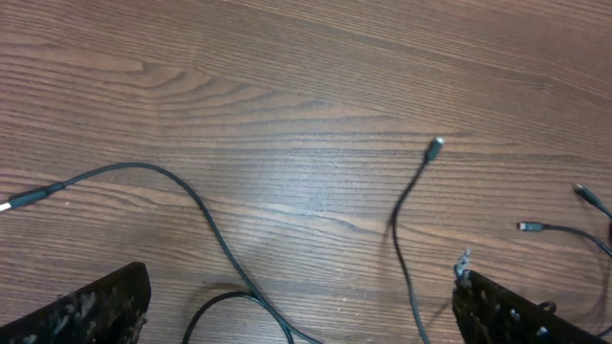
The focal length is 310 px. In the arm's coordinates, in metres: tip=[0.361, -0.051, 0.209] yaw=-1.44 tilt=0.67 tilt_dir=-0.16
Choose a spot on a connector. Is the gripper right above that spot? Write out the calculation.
Connector: pixel (436, 143)
Going straight down, the gripper lands at: (256, 244)
Gap right in the image ≈ 0.202 m
Gap up in the image ≈ 0.115 m
Image right, in the arm's axes = (cos(yaw), sin(yaw)) = (cos(-1.44), sin(-1.44)) = (0.130, -0.991)
Image up, in the arm's axes = (-sin(yaw), cos(yaw)) = (0.991, 0.130)
Move = gap right · image right + gap up · image up = 0.202 · (0.130, -0.991) + 0.115 · (0.991, 0.130) = (0.140, -0.185) m
New position = tip + move = (0.361, -0.051) + (0.140, -0.185) = (0.501, -0.236) m
Distance to move = √(0.140² + (-0.185)²) = 0.232 m
Lined up (within 0.02 m)? 0.232 ≥ 0.02, so no
